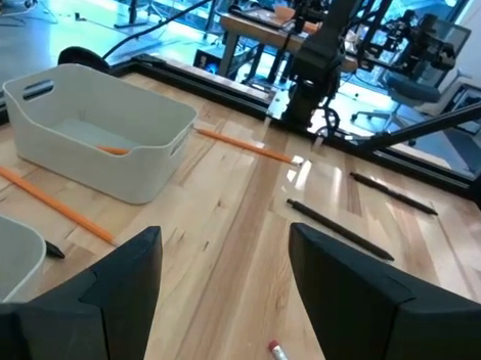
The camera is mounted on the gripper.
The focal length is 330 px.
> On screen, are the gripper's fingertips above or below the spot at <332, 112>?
Below.
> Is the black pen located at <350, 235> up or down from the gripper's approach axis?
Down.
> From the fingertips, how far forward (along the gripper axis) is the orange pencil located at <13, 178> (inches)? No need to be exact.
9 inches.
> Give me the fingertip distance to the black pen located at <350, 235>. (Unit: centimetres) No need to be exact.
36 centimetres.
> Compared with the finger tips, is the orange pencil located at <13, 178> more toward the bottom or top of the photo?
Top.
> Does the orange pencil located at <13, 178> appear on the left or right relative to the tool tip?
Left.
